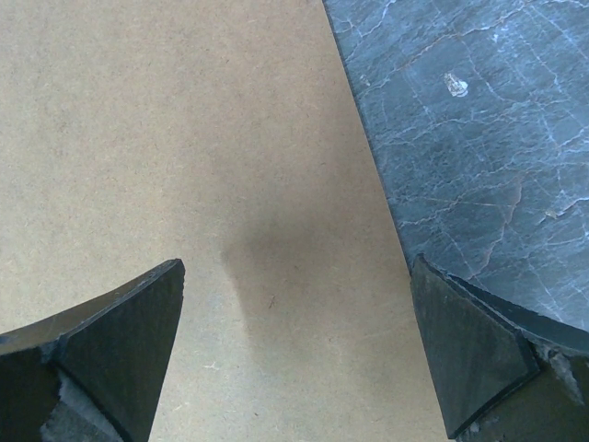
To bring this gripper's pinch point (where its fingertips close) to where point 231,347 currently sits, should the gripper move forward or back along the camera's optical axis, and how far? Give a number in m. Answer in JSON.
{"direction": "forward", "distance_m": 0.030}

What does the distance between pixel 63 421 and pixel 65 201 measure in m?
0.158

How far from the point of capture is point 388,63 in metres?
0.154

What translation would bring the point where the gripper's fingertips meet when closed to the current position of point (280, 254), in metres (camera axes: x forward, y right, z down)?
(0.021, -0.007, -0.003)

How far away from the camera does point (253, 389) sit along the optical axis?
177 millimetres

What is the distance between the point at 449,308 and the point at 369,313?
0.170 ft

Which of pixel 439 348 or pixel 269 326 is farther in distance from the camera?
pixel 269 326

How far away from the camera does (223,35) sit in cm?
17.6

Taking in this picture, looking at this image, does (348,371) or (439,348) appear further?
(348,371)

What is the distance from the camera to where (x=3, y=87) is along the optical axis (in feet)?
0.714

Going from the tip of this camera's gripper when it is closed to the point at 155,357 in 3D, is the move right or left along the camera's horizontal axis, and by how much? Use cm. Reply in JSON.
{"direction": "left", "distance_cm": 4.2}

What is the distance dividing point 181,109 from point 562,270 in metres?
0.168

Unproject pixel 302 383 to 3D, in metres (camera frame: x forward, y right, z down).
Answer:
(0.169, 0.003, 0.069)

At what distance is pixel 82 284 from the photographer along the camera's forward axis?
8.06 inches

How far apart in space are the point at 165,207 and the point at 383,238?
102 millimetres

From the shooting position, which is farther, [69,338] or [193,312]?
[193,312]

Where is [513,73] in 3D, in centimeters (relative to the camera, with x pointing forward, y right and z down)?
(14.1, 7.9, -5.3)

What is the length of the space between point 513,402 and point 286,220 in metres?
0.108

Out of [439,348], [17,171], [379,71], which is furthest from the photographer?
[17,171]

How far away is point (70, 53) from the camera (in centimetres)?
20.3

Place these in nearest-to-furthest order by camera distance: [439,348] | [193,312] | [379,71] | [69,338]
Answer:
1. [69,338]
2. [439,348]
3. [379,71]
4. [193,312]

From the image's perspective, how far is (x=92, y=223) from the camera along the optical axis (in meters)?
0.201

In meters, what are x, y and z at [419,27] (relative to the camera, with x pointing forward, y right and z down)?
(0.151, 0.048, -0.074)

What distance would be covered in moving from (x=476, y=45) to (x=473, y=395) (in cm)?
12.0

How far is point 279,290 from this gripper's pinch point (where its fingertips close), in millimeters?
26

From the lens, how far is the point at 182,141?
18.3 centimetres

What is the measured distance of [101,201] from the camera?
0.653 feet
